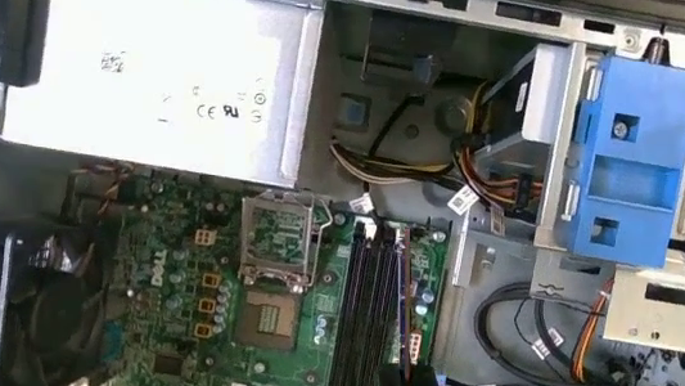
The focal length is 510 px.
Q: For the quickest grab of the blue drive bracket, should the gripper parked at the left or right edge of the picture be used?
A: right
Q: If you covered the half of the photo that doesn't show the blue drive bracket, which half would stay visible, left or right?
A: right
